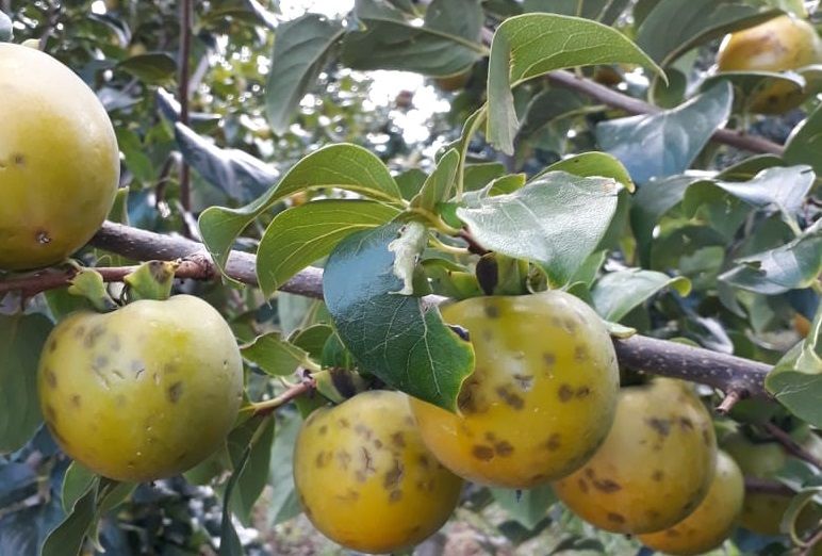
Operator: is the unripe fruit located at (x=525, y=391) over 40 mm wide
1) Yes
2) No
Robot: 1) Yes
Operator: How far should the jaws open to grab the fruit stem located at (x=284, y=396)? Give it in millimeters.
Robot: 4 mm.
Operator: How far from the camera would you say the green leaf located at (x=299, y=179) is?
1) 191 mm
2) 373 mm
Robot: 2) 373 mm
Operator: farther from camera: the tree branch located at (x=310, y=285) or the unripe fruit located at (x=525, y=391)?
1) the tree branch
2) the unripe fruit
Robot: 1) the tree branch
